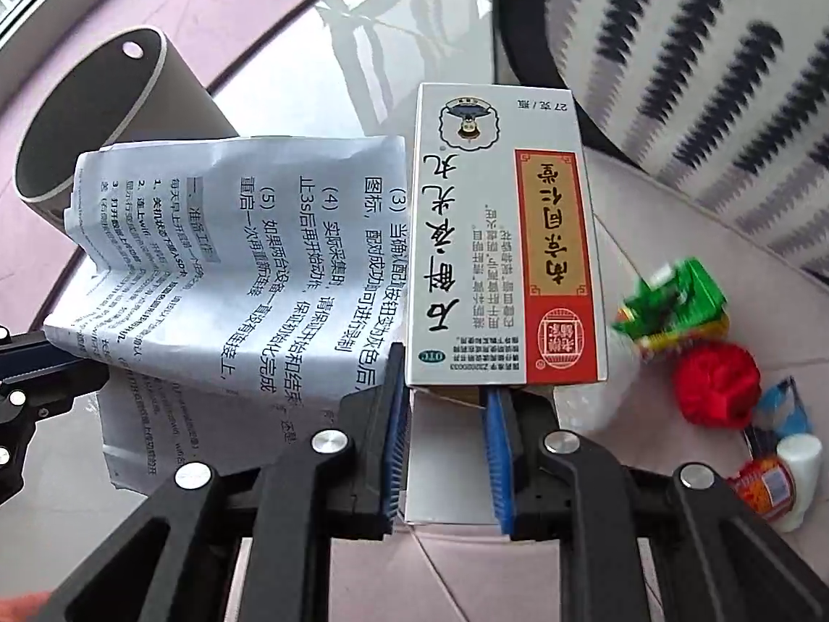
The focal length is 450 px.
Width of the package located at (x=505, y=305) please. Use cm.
4.6

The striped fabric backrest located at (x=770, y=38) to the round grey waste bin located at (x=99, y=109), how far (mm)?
667

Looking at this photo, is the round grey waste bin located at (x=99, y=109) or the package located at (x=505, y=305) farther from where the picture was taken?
round grey waste bin

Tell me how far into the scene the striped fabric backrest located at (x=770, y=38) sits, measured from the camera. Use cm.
20.4

